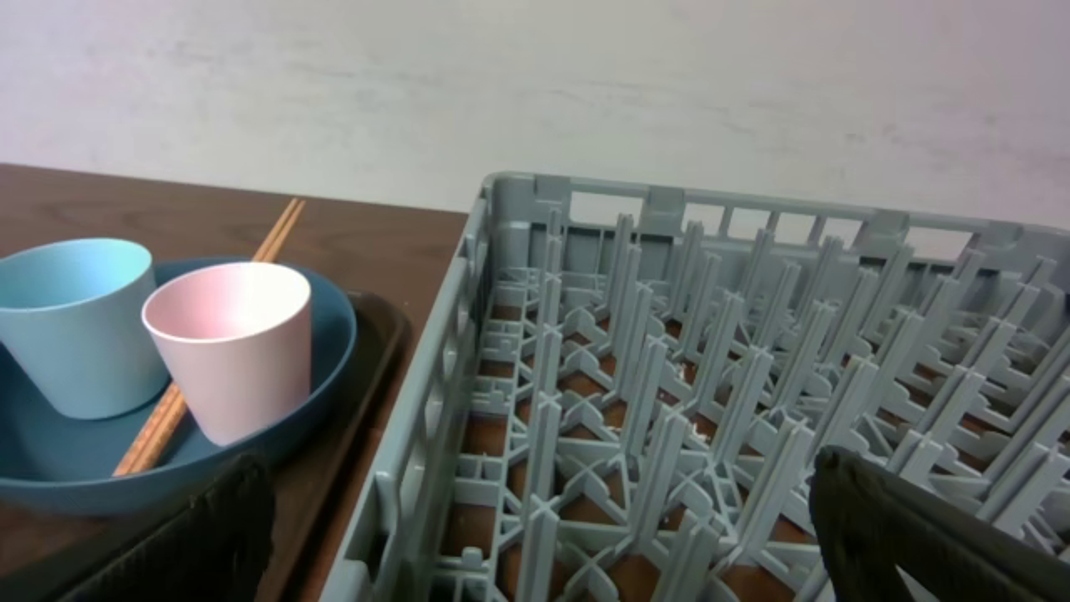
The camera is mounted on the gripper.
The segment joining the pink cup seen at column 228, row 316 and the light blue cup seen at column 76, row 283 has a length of 9.4 cm.
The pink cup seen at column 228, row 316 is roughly 7.2 cm across.
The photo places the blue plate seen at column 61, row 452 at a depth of 28.5 cm.
